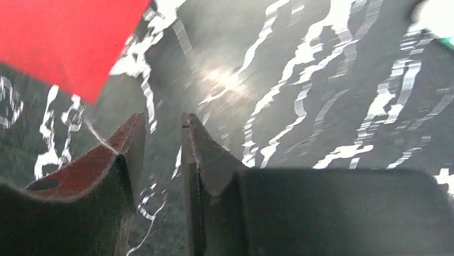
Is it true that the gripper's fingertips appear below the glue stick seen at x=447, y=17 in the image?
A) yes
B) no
A)
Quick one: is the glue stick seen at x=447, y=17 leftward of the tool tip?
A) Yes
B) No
B)
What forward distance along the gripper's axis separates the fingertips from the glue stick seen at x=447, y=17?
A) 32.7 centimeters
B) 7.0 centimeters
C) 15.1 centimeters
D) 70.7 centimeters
B)
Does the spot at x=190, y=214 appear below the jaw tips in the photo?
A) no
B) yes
B)
